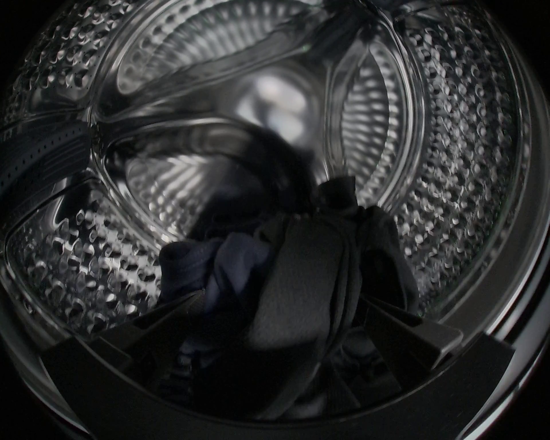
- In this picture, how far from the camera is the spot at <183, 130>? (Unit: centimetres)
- 13.1 centimetres.
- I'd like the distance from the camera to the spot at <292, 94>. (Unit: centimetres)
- 11.9 centimetres.
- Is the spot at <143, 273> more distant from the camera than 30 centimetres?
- Nope.
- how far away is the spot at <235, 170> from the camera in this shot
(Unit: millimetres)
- 171 millimetres.
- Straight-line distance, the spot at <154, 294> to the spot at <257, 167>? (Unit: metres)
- 0.199 metres.
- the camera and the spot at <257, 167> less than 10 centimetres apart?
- Nope.
